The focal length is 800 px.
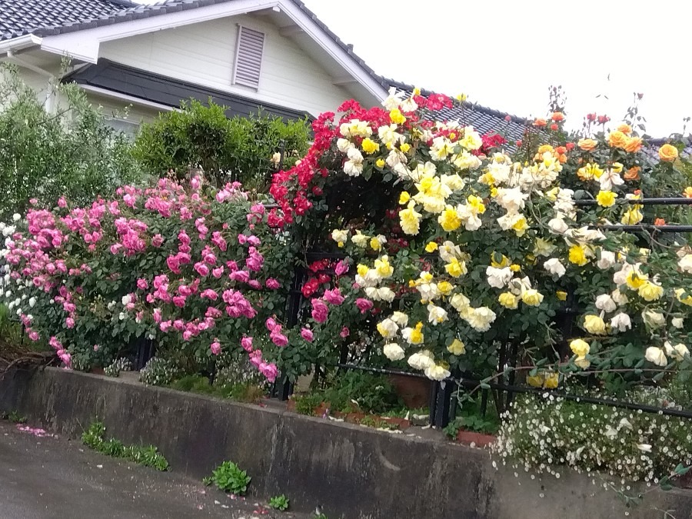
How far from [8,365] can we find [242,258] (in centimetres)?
288

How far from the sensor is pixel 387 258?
13.5 feet

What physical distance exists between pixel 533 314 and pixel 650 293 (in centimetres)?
66

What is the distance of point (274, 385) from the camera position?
5512 millimetres

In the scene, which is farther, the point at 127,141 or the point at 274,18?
the point at 274,18

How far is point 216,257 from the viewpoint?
18.2ft

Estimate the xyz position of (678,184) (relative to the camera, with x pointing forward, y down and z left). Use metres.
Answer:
(4.52, -0.42, -1.87)

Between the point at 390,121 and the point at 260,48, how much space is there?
1033 cm

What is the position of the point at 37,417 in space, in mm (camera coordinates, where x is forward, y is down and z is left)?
(6930, 1359, 2661)

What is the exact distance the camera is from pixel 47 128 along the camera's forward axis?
8.00 metres

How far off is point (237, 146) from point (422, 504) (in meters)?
6.22

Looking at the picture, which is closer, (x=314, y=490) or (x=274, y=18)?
(x=314, y=490)

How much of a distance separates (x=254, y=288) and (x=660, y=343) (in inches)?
112

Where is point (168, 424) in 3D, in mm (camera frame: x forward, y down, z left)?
(5699, 1166, 1256)

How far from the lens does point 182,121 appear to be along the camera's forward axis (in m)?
9.35

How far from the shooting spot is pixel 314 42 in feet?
46.8

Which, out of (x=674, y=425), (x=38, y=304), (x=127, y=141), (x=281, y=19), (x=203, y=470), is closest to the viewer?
(x=674, y=425)

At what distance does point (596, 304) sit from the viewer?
353cm

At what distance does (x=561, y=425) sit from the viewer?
369cm

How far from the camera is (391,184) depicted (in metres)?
5.03

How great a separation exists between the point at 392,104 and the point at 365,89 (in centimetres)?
1038

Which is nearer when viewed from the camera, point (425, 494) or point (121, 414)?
point (425, 494)

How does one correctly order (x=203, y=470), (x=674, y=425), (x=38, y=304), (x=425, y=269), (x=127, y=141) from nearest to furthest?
(x=674, y=425), (x=425, y=269), (x=203, y=470), (x=38, y=304), (x=127, y=141)
